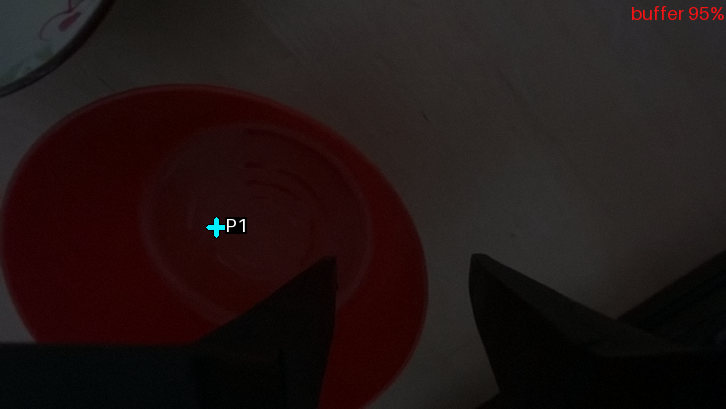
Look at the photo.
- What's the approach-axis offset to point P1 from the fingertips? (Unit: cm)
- 3.8 cm forward.
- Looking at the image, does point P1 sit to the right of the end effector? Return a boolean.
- false
